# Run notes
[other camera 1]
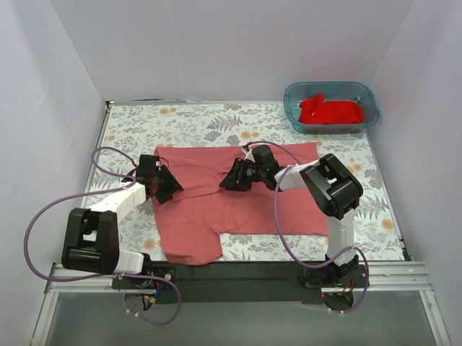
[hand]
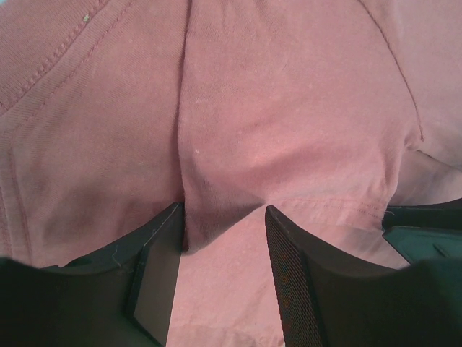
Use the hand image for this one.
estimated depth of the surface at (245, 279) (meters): 0.225
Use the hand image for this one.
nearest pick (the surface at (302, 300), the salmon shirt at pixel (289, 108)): surface at (302, 300)
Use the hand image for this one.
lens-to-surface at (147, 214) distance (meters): 0.158
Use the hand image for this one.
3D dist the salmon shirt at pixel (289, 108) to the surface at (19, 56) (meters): 0.128
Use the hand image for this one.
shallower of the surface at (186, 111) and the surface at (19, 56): surface at (19, 56)
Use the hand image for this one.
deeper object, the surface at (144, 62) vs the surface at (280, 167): surface at (280, 167)
